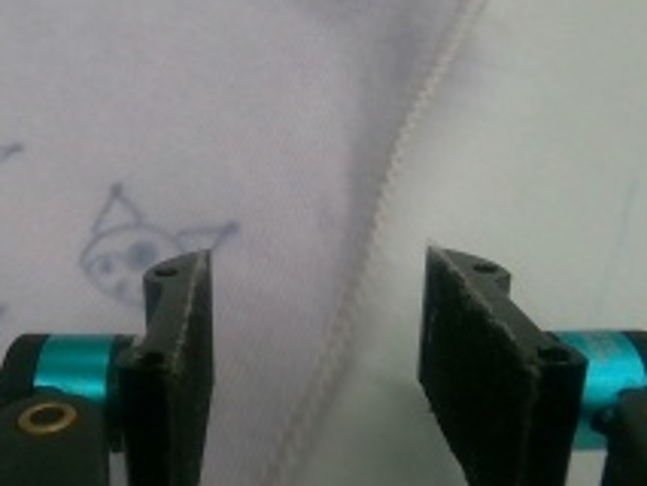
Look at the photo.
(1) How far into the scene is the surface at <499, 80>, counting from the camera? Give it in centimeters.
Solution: Roughly 14.5 cm.
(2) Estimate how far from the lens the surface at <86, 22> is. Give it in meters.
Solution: Around 0.150 m.
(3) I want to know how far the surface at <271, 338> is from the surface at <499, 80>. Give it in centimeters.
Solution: Straight line: 8.0 cm.
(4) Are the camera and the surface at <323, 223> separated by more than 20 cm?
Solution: No
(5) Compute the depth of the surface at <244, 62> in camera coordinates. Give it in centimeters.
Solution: Its depth is about 13.9 cm.
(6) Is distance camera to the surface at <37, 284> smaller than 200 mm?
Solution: Yes
